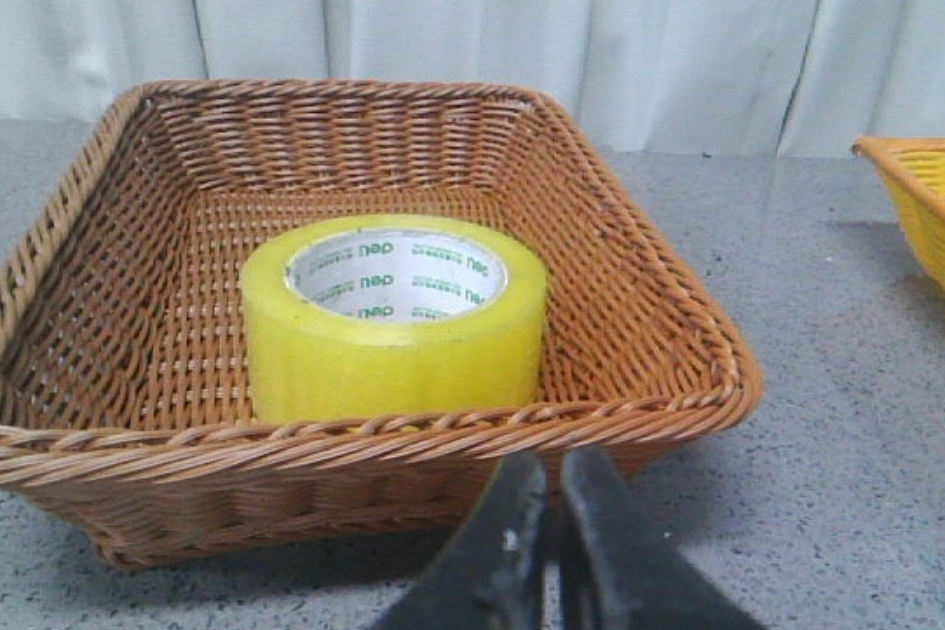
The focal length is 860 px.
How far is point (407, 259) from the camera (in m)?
0.353
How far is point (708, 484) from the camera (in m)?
0.328
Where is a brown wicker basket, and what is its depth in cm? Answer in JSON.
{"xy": [475, 152], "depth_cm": 52.2}
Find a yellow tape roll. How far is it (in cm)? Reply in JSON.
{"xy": [433, 334], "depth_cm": 27.8}
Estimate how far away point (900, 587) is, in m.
0.292
